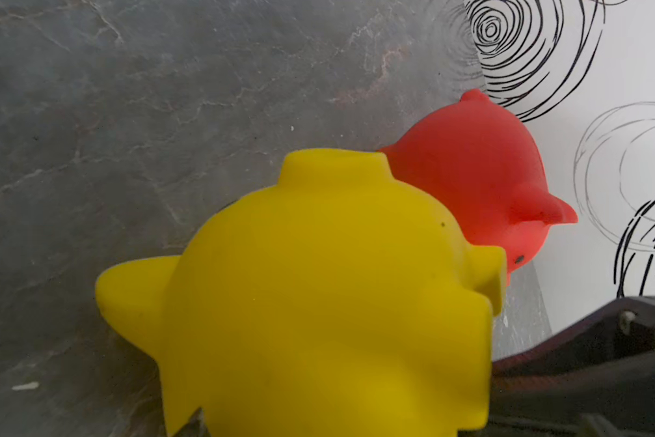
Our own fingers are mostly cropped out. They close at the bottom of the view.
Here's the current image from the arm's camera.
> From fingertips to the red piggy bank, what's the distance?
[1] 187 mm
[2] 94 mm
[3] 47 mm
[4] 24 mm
1
